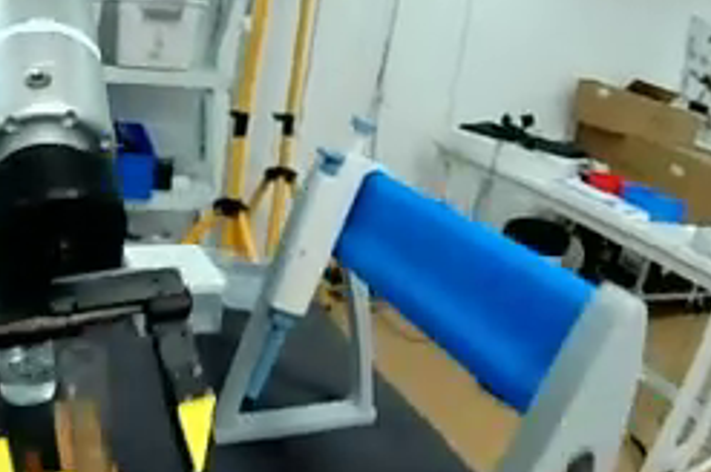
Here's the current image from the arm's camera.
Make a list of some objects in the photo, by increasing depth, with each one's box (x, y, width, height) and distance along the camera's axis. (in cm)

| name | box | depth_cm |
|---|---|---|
| blue roll | [337, 173, 256, 236] | 28.7 |
| cardboard box | [576, 81, 123, 66] | 292.8 |

